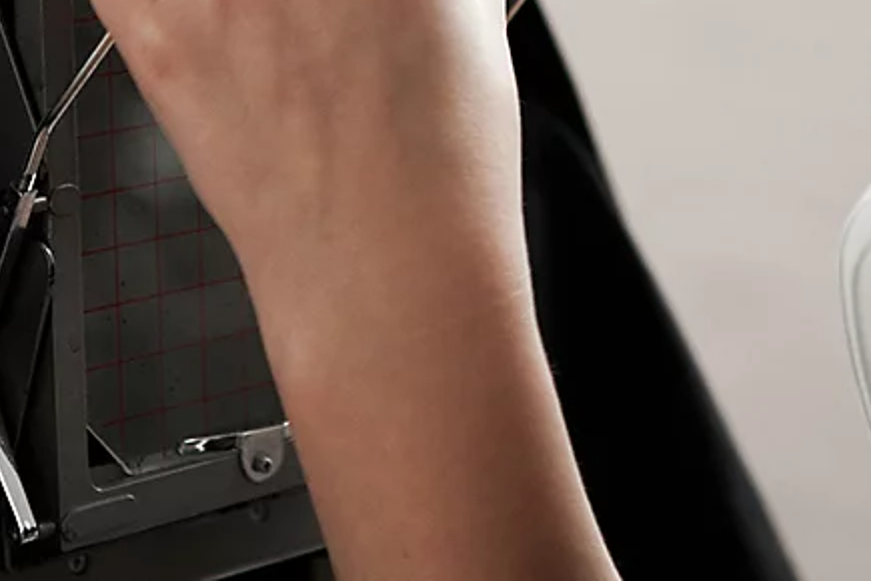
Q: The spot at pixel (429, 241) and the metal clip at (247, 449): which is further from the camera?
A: The metal clip at (247, 449) is farther.
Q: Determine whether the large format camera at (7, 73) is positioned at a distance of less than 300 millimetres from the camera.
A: No
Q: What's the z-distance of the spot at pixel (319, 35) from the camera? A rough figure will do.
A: Roughly 651 millimetres from the viewpoint.
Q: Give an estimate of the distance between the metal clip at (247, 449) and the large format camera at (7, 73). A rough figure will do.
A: approx 128 millimetres
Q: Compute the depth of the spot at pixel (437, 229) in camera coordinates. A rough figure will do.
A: About 637 millimetres.
